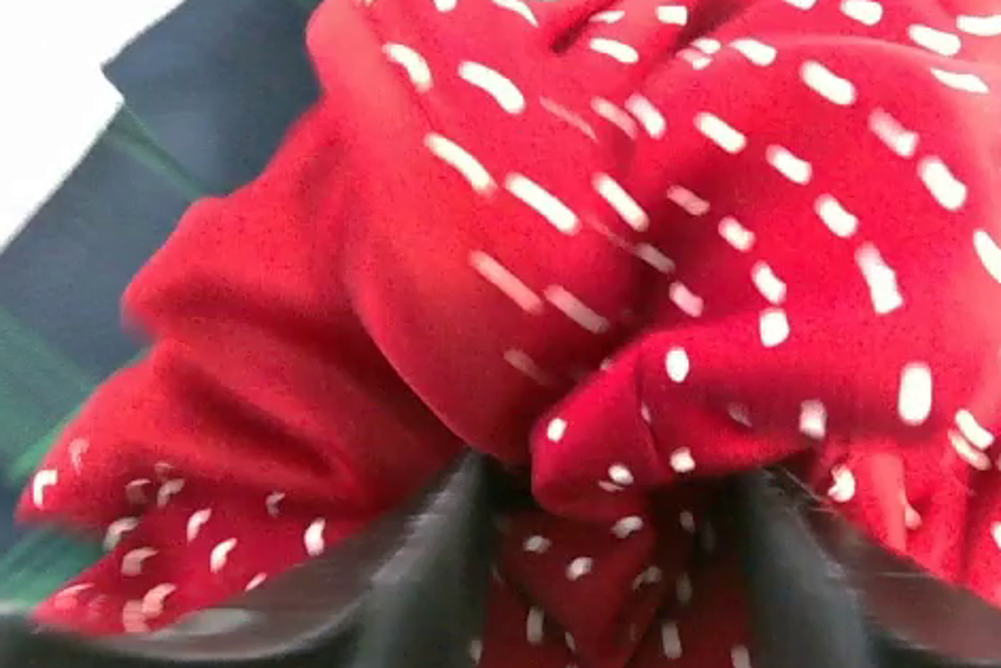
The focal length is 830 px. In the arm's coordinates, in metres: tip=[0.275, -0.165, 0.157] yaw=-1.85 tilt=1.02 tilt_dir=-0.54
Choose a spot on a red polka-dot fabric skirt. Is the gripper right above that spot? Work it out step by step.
Red polka-dot fabric skirt: pixel (655, 201)
Where the gripper would land: (617, 466)
Offset right in the image: about -0.012 m, ignoring height (the point only appears right of the landing spot because of the viewpoint)
Offset up in the image: about 0.036 m
Image right, in the arm's axes = (cos(yaw), sin(yaw)) = (cos(-1.85), sin(-1.85)) = (-0.276, -0.961)
Image up, in the arm's axes = (-sin(yaw), cos(yaw)) = (0.961, -0.276)
Move = offset right * image right + offset up * image up = -0.012 * (-0.276, -0.961) + 0.036 * (0.961, -0.276) = (0.038, 0.002) m
Goal = tip + move = (0.275, -0.165) + (0.038, 0.002) = (0.313, -0.163) m
Distance to move = sqrt(0.038^2 + 0.002^2) = 0.038 m
Lined up (within 0.02 m)? 0.038 >= 0.02, so no
